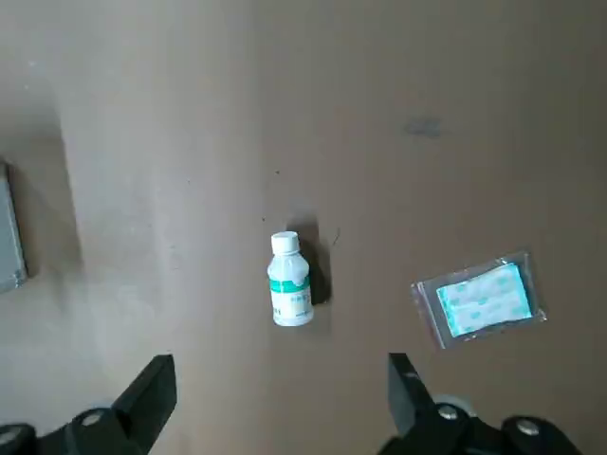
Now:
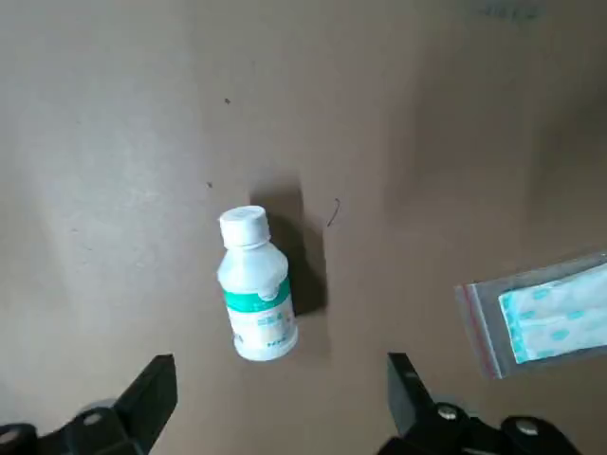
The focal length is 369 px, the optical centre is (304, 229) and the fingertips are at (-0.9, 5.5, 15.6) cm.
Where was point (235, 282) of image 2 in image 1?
[278, 274]
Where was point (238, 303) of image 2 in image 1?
[278, 287]
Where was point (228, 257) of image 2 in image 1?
[274, 259]
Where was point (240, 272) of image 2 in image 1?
[281, 268]
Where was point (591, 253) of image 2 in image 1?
[489, 260]
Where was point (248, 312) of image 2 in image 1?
[284, 292]
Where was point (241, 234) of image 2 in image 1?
[284, 245]
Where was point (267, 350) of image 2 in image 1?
[295, 319]
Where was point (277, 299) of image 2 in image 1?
[303, 285]
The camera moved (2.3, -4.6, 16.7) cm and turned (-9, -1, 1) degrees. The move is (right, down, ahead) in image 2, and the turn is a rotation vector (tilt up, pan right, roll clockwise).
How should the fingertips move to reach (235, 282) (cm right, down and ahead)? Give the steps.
In image 1: (278, 274)
Lens distortion: small
Corrected for the turn = (278, 274) rotated by (9, 1, -1) degrees = (285, 216)
Shift in y = 216 - 282 = -66 px
Pixels from centre = 216 - 229 = -13 px
Depth = (focal length * move down - pixels from centre * move ahead) / shift = (369 * (-4.6) - (-13) * 16.7) / (-66) = (-1697.4 - (-217.1)) / (-66) = -1480.3 / (-66) = 22.4 cm
Right of the camera = (x - centre x) * depth / focal length = (235 - 304) * 22.4 / 369 = -4.2 cm
Down from the camera = (y - centre y) * depth / focal length = (282 - 229) * 22.4 / 369 = 3.2 cm
From the fingertips = (right, down, depth) - fingertips = (-4.2, 3.2, 22.4) - (-0.9, 5.5, 15.6) = (-3.3, -2.3, 6.8) cm
Between the fingers? no
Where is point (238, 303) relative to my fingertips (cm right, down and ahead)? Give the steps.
In image 1: (278, 287)
Lens distortion: small
Corrected for the turn = (278, 287) rotated by (9, 1, -1) degrees = (285, 229)
Shift in y = 229 - 303 = -74 px
Pixels from centre = 229 - 229 = 0 px
Depth = (focal length * move down - pixels from centre * move ahead) / shift = (369 * (-4.6) - 0 * 16.7) / (-74) = (-1697.4 - 0) / (-74) = -1697.4 / (-74) = 22.9 cm
Right of the camera = (x - centre x) * depth / focal length = (238 - 304) * 22.9 / 369 = -4.1 cm
Down from the camera = (y - centre y) * depth / focal length = (303 - 229) * 22.9 / 369 = 4.6 cm
From the fingertips = (right, down, depth) - fingertips = (-4.1, 4.6, 22.9) - (-0.9, 5.5, 15.6) = (-3.2, -0.9, 7.3) cm
Between the fingers? no
